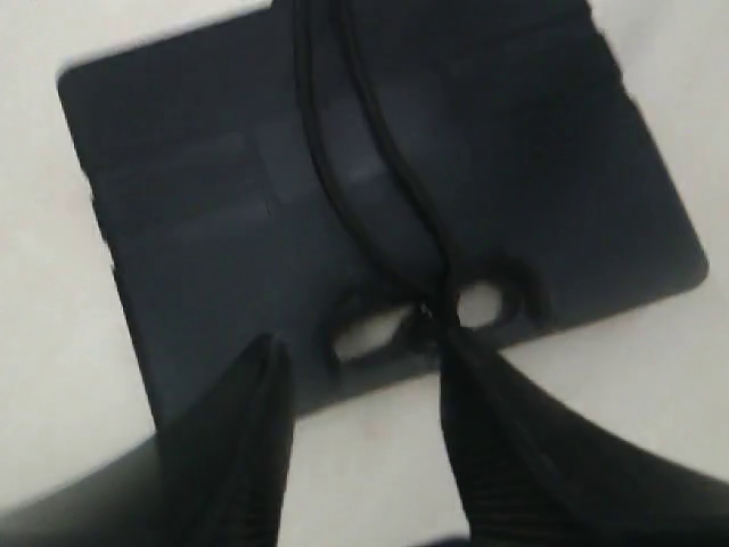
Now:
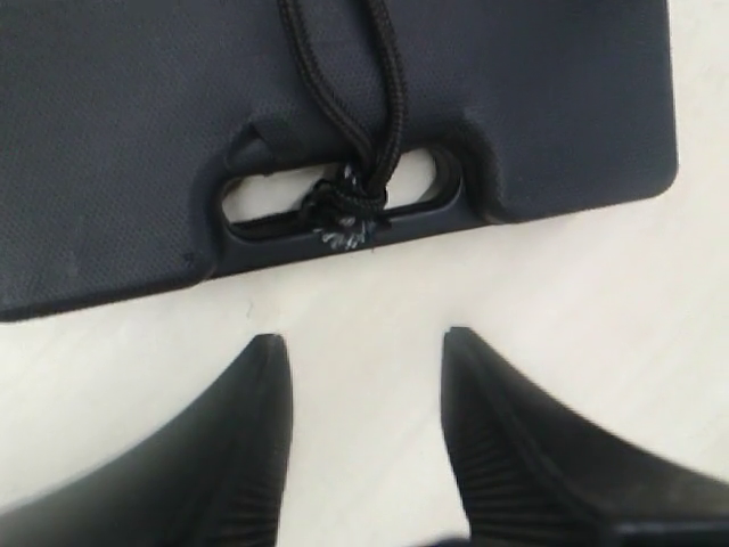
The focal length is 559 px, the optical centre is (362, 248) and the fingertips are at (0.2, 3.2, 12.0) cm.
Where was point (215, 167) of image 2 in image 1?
[325, 315]
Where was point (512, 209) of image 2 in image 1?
[563, 314]
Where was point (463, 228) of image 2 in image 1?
[530, 338]
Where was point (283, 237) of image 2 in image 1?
[382, 362]
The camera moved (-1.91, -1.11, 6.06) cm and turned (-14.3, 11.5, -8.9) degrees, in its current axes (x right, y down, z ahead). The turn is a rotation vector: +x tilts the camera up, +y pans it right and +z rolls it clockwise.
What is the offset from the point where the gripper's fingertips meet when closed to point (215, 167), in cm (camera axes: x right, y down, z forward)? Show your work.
In image 1: (325, 315)
Lens distortion: small
Corrected for the turn = (325, 315) rotated by (14.3, -11.5, 8.9) degrees = (209, 159)
Disparity in y = 159 - 167 = -8 px, too small to triangulate
Estimated depth ≈ 19.8 cm
Right of the camera = (x - centre x) × depth / focal length = (215 - 362) × 19.8 / 559 = -5.2 cm
Down from the camera = (y - centre y) × depth / focal length = (167 - 248) × 19.8 / 559 = -2.9 cm
From the fingertips = (right, down, depth) - fingertips = (-5.2, -2.9, 19.8) - (0.2, 3.2, 12.0) = (-5.4, -6.1, 7.8) cm
Between the fingers? no
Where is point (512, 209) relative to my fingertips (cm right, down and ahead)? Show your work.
In image 1: (563, 314)
Lens distortion: small
Corrected for the turn = (563, 314) rotated by (14.3, -11.5, 8.9) degrees = (442, 194)
Disparity in x = 442 - 512 = -70 px
Pixels from centre = 442 - 362 = 80 px
Depth = (focal length × move right - pixels from centre × move ahead) / disparity = (559 × (-1.91) - 80 × 6.06) / (-70) = (-1067.69 - 484.8) / (-70) = -1552.49 / (-70) = 22.2 cm
Right of the camera = (x - centre x) × depth / focal length = (512 - 362) × 22.2 / 559 = 6.0 cm
Down from the camera = (y - centre y) × depth / focal length = (209 - 248) × 22.2 / 559 = -1.5 cm
From the fingertips = (right, down, depth) - fingertips = (6.0, -1.5, 22.2) - (0.2, 3.2, 12.0) = (5.8, -4.7, 10.2) cm
Between the fingers? no
